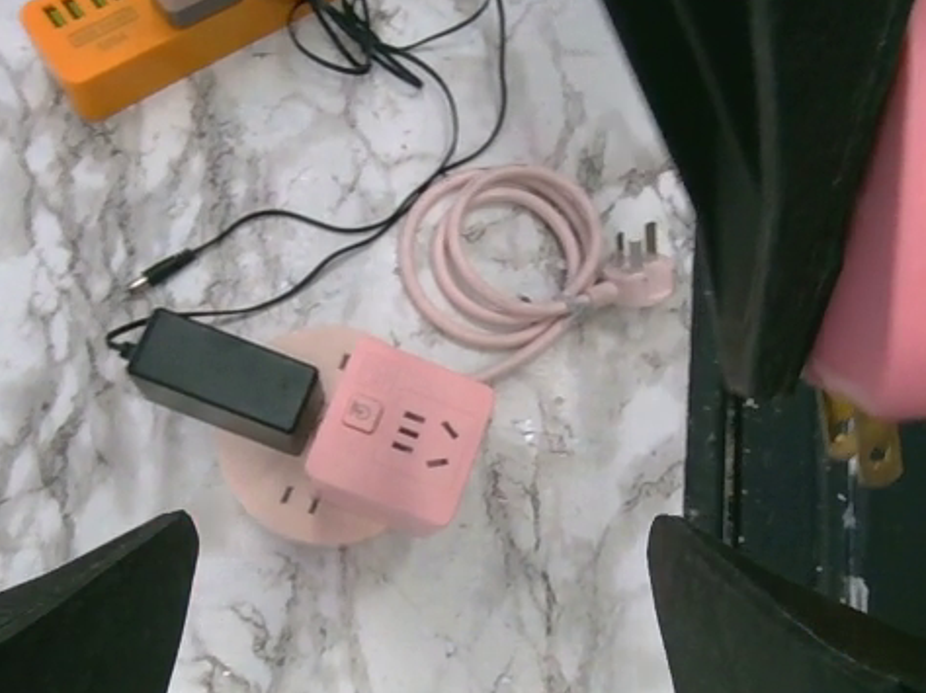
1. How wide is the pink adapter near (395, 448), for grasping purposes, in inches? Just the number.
2.3
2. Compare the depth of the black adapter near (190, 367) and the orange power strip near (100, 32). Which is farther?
orange power strip
